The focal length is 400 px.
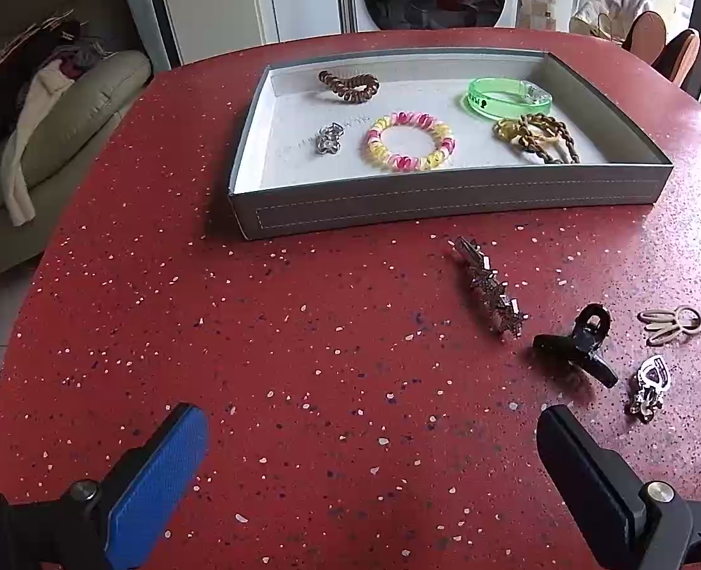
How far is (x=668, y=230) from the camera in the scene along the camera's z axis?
0.21m

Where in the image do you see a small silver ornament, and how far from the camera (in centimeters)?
(329, 138), 27.4 centimeters

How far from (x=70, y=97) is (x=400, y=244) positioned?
1012 millimetres

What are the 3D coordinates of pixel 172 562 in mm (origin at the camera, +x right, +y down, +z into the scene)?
(-77, 116, 124)

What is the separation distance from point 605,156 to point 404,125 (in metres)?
0.17

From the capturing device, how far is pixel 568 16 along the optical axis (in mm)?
1139

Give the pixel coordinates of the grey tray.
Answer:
(450, 204)

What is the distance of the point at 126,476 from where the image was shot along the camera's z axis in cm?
7.1

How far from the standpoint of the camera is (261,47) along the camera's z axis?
19.20 inches

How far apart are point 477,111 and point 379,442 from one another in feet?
0.90

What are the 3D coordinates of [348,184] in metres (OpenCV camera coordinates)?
(-0.001, -0.052, 0.202)

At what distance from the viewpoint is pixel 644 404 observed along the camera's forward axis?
13.7 centimetres

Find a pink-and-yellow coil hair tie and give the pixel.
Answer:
[409, 142]

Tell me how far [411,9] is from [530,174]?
4.151ft

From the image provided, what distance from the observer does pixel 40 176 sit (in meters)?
0.77

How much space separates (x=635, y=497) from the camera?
0.06m

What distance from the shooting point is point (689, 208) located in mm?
219

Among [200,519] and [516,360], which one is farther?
[516,360]

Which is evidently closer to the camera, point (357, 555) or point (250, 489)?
point (357, 555)

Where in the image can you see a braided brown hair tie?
[536,138]

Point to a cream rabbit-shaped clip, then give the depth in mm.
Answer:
(678, 322), 160 mm

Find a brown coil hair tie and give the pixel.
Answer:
(349, 84)
